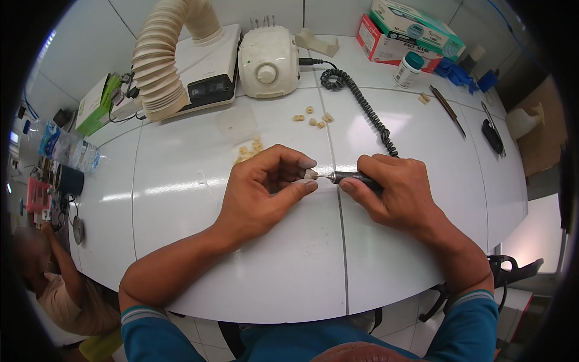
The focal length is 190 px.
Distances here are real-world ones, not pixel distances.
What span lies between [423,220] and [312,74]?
31.8 centimetres

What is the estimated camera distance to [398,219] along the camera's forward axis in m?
0.202

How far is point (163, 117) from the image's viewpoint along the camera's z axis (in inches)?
6.92

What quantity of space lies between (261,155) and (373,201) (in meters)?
0.143

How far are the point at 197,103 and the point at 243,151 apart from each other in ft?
0.407

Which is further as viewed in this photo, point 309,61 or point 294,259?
point 309,61

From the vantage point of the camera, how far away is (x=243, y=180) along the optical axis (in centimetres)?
19.4

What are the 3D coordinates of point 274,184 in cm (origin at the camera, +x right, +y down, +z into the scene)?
(-2.1, -0.4, 25.2)

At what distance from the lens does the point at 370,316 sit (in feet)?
1.396

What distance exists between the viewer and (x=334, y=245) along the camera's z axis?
260mm

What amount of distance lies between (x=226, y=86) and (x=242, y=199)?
19.1 centimetres

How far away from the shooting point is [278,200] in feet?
0.691

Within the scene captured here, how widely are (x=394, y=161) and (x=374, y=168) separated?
1.26 inches

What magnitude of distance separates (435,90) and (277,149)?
0.418 m

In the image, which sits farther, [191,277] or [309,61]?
[309,61]

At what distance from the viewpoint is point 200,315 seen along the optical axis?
0.249m

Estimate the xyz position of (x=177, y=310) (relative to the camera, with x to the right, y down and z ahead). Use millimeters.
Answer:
(-213, 234, 245)

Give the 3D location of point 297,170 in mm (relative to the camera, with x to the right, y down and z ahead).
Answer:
(10, -21, 232)

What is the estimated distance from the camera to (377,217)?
0.215 m

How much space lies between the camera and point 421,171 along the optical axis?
0.670 ft
